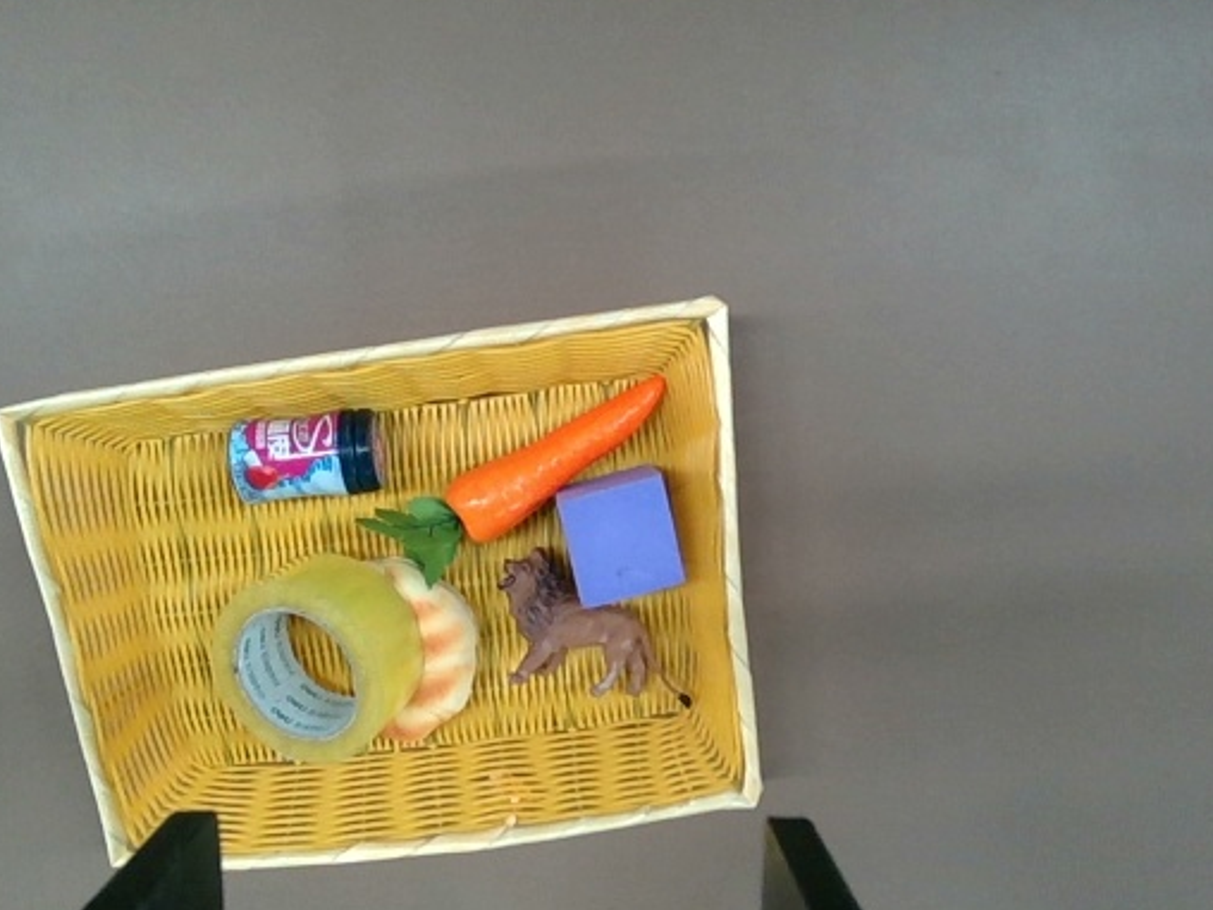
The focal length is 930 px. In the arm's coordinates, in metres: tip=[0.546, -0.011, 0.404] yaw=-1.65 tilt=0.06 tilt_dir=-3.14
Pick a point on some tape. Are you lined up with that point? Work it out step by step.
Tape: at (304, 720)
Where the gripper would land: (533, 492)
Gap right in the picture: about -0.136 m
Gap up in the picture: about -0.133 m
Picture right, in the arm's axes = (cos(yaw), sin(yaw)) = (cos(-1.65), sin(-1.65)) = (-0.079, -0.997)
Picture up, in the arm's axes = (-sin(yaw), cos(yaw)) = (0.997, -0.079)
Move = gap right * picture right + gap up * picture up = -0.136 * (-0.079, -0.997) + (-0.133) * (0.997, -0.079) = (-0.122, 0.146) m
Goal = tip + move = (0.546, -0.011) + (-0.122, 0.146) = (0.424, 0.135) m
Distance to move = sqrt((-0.122)^2 + 0.146^2) = 0.190 m
Lined up (within 0.02 m)? 0.190 >= 0.02, so no
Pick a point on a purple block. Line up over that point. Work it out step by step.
Purple block: at (617, 517)
Where the gripper would land: (533, 492)
Gap right in the picture: about 0.046 m
Gap up in the picture: about -0.010 m
Picture right, in the arm's axes = (cos(yaw), sin(yaw)) = (cos(-1.65), sin(-1.65)) = (-0.079, -0.997)
Picture up, in the arm's axes = (-sin(yaw), cos(yaw)) = (0.997, -0.079)
Move = gap right * picture right + gap up * picture up = 0.046 * (-0.079, -0.997) + (-0.010) * (0.997, -0.079) = (-0.014, -0.045) m
Goal = tip + move = (0.546, -0.011) + (-0.014, -0.045) = (0.532, -0.056) m
Distance to move = sqrt((-0.014)^2 + (-0.045)^2) = 0.047 m
Lined up to begin with (within 0.02 m)? 0.047 >= 0.02, so no
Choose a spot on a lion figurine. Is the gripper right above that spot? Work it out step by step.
Lion figurine: at (547, 612)
Where the gripper would land: (533, 492)
Gap right in the picture: about 0.008 m
Gap up in the picture: about -0.074 m
Picture right, in the arm's axes = (cos(yaw), sin(yaw)) = (cos(-1.65), sin(-1.65)) = (-0.079, -0.997)
Picture up, in the arm's axes = (-sin(yaw), cos(yaw)) = (0.997, -0.079)
Move = gap right * picture right + gap up * picture up = 0.008 * (-0.079, -0.997) + (-0.074) * (0.997, -0.079) = (-0.074, -0.002) m
Goal = tip + move = (0.546, -0.011) + (-0.074, -0.002) = (0.472, -0.013) m
Distance to move = sqrt((-0.074)^2 + (-0.002)^2) = 0.074 m
Lined up (within 0.02 m)? 0.074 >= 0.02, so no
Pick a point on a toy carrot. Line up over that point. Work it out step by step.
Toy carrot: at (500, 493)
Where the gripper would land: (533, 492)
Gap right in the picture: about -0.019 m
Gap up in the picture: about -0.001 m
Picture right, in the arm's axes = (cos(yaw), sin(yaw)) = (cos(-1.65), sin(-1.65)) = (-0.079, -0.997)
Picture up, in the arm's axes = (-sin(yaw), cos(yaw)) = (0.997, -0.079)
Move = gap right * picture right + gap up * picture up = -0.019 * (-0.079, -0.997) + (-0.001) * (0.997, -0.079) = (0.001, 0.019) m
Goal = tip + move = (0.546, -0.011) + (0.001, 0.019) = (0.547, 0.008) m
Distance to move = sqrt(0.001^2 + 0.019^2) = 0.019 m
Lined up to begin with (within 0.02 m)? 0.019 < 0.02, so yes
